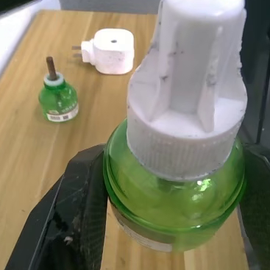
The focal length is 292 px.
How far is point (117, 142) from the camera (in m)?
0.081
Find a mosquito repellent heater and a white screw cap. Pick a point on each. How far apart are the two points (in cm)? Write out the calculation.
Mosquito repellent heater: at (110, 51), depth ≈ 38.8 cm
White screw cap: at (191, 79), depth ≈ 5.6 cm
Difference across the image ≈ 10.6 cm
Depth difference = 38.8 - 5.6 = 33.2 cm
Total distance = √(difference across the image² + depth difference²) = √(10.6² + 33.2²) = 34.9 cm
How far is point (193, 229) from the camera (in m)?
0.074
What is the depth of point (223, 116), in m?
0.061
